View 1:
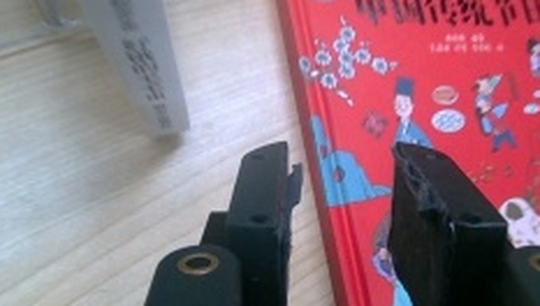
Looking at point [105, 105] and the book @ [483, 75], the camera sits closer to point [105, 105].
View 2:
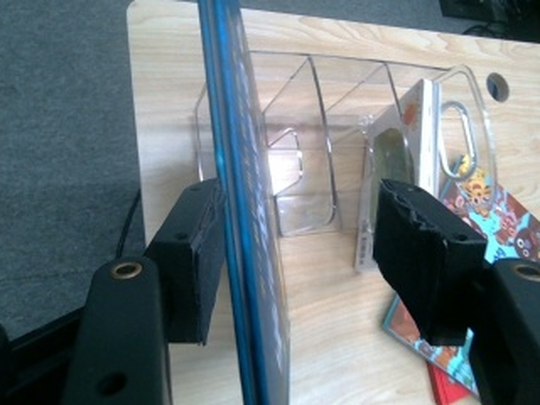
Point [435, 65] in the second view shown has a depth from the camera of 54.3cm.
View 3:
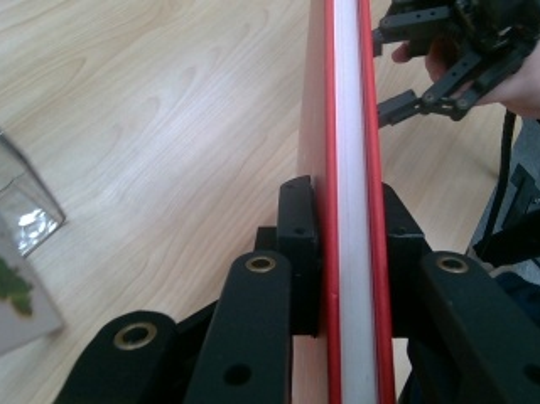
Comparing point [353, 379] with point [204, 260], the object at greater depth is point [204, 260].
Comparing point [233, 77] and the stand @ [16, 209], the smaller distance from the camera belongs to the stand @ [16, 209].
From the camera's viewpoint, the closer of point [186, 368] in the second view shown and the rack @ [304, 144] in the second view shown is point [186, 368] in the second view shown.
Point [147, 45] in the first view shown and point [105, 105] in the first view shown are 7.7cm apart.
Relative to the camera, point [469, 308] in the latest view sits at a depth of 6.0cm.
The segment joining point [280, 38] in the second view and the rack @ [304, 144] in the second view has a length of 13.8cm.
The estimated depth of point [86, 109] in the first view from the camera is 18.7cm.
